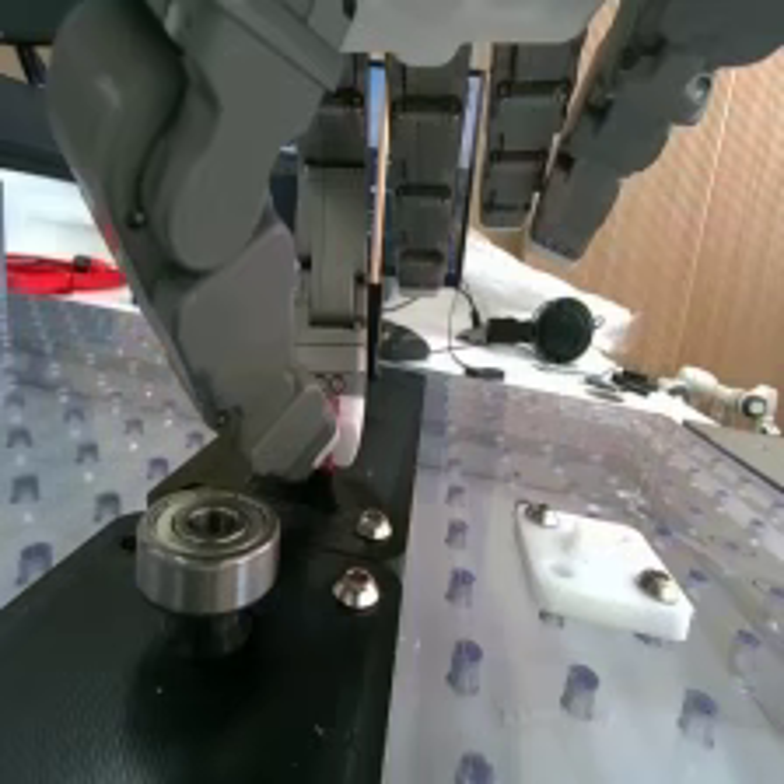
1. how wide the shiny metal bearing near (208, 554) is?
Around 2.2 cm across.
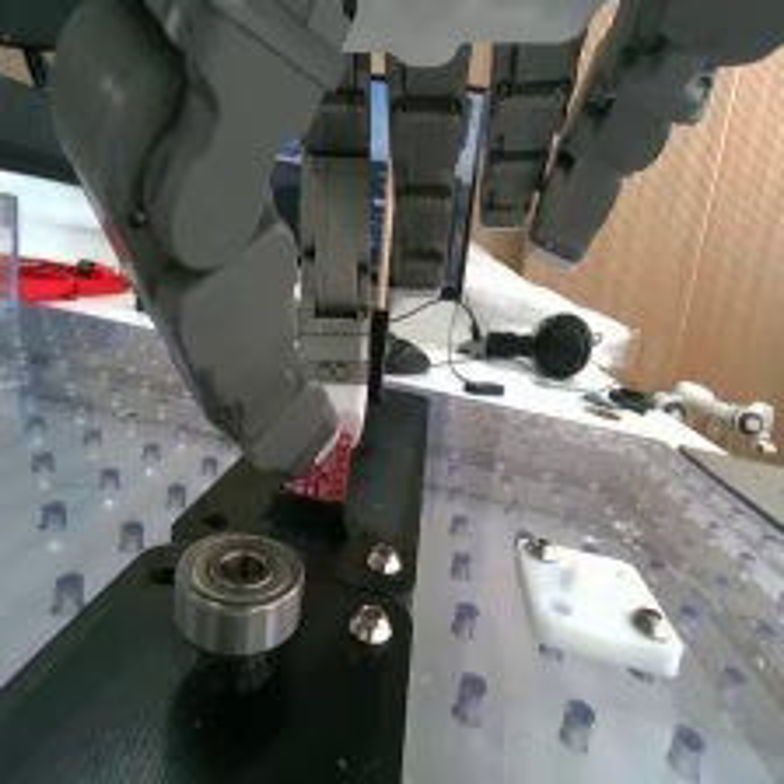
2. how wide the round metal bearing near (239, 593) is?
Around 2.2 cm across.
